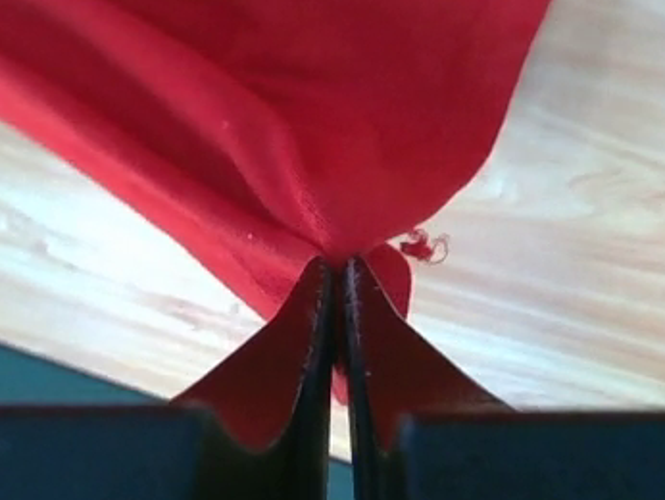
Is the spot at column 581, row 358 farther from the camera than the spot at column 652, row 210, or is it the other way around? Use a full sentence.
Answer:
Between the spot at column 581, row 358 and the spot at column 652, row 210, the object deeper in the scene is the spot at column 581, row 358.
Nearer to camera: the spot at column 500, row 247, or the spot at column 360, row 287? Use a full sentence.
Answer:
Between the spot at column 500, row 247 and the spot at column 360, row 287, the one more in the foreground is the spot at column 360, row 287.
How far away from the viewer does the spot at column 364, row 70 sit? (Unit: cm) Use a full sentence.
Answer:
The estimated depth of the spot at column 364, row 70 from the camera is 23.1 cm.
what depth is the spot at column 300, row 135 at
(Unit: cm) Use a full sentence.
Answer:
The spot at column 300, row 135 sits 23.4 cm from the camera.
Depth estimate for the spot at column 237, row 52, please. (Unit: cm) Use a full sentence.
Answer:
The distance from the camera to the spot at column 237, row 52 is 23.8 cm.
